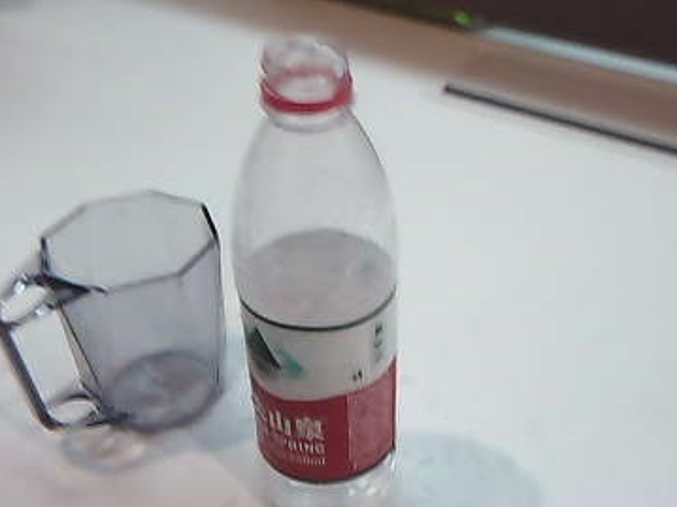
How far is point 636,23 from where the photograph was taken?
29.78 inches

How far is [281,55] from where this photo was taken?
11.52 inches

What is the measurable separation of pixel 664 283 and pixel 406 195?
0.648 ft

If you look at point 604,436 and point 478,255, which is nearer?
point 604,436

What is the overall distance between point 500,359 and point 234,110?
0.372 m

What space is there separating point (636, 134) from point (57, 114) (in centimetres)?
48.7

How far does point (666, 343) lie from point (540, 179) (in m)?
0.194

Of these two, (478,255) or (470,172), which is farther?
(470,172)

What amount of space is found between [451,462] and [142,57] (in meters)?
0.568

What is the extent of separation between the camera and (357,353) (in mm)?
337

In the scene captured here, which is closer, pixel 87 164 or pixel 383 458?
pixel 383 458

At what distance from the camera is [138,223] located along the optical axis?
453mm

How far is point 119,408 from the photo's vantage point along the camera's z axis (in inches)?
17.36

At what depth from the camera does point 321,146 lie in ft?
0.974

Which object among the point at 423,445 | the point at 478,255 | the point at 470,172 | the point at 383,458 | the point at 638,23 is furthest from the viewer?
the point at 638,23

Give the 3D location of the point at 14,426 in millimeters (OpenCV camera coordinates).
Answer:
(-166, 89, 467)

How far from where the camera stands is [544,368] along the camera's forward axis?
1.563 feet

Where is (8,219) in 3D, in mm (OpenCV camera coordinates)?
(-227, -24, 626)

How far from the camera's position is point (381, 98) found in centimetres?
76.3

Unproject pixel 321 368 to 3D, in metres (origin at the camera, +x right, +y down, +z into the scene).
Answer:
(-0.006, 0.045, 0.338)

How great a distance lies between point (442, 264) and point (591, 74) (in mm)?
336

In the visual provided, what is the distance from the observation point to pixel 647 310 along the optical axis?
51.2 centimetres

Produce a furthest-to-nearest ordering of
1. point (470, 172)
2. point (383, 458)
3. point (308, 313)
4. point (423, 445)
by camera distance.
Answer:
1. point (470, 172)
2. point (423, 445)
3. point (383, 458)
4. point (308, 313)
